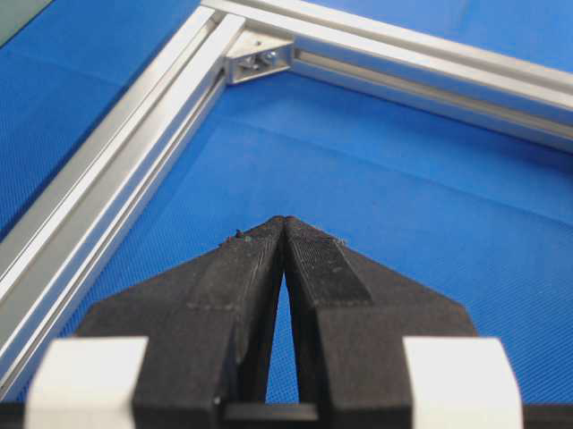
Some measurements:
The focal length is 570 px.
(1) Determine whether pixel (89, 405) or pixel (316, 148) is closer to the camera.
A: pixel (316, 148)
B: pixel (89, 405)
Solution: B
(2) Determine whether pixel (397, 46) or pixel (413, 237) is closer to the camera.
A: pixel (413, 237)
B: pixel (397, 46)
Solution: A
(3) Determine whether pixel (91, 115) or pixel (375, 274) is closer to the camera.
A: pixel (375, 274)
B: pixel (91, 115)
Solution: A
(4) How far into the scene is pixel (312, 164), counting from the camera?
A: 28.9 centimeters
B: 8.3 centimeters
C: 53.9 centimeters
D: 15.5 centimeters
Solution: A
(5) Between pixel (316, 148) and pixel (89, 405), how far is it?
A: 13.9 centimeters
B: 24.5 centimeters
Solution: B
